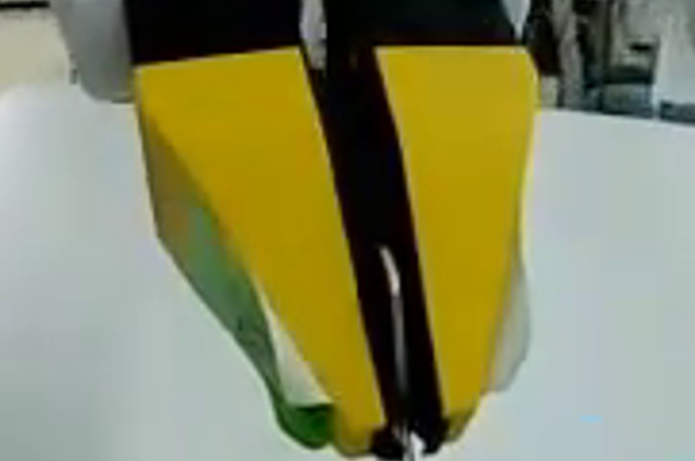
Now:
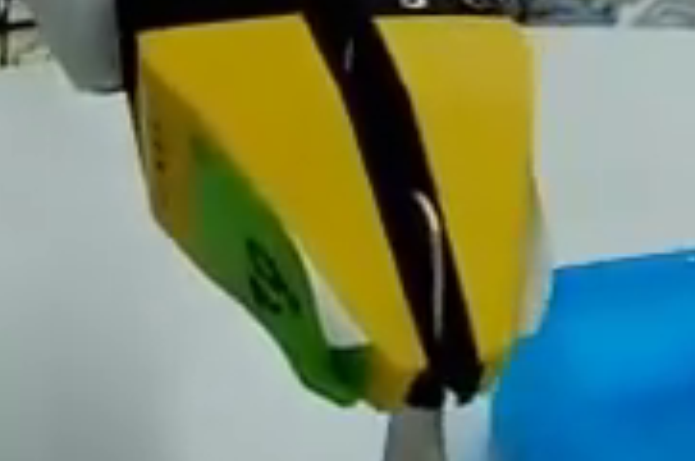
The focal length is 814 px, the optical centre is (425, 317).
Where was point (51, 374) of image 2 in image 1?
out of view
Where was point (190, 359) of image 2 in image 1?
out of view
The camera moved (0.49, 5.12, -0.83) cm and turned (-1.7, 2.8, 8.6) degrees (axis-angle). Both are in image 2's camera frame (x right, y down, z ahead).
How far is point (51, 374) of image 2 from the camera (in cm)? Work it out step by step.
Same point in image 1: out of view, so can't triangulate
Depth by eye ≈ 27.6 cm
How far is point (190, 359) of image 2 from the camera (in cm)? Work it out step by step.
Same point in image 1: out of view, so can't triangulate
Depth by eye ≈ 28.8 cm
